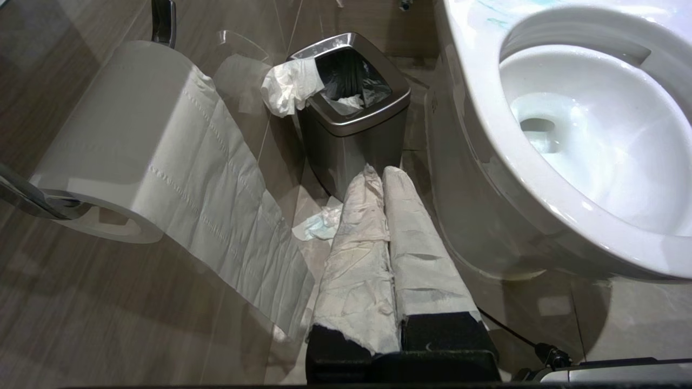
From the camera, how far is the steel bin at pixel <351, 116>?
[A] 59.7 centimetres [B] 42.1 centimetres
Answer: A
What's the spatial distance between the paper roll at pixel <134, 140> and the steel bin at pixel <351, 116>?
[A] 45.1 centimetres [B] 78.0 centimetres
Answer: A
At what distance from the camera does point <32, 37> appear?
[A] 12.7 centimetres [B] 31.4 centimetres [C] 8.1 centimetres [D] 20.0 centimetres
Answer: D
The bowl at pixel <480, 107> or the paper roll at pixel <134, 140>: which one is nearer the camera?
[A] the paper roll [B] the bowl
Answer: A
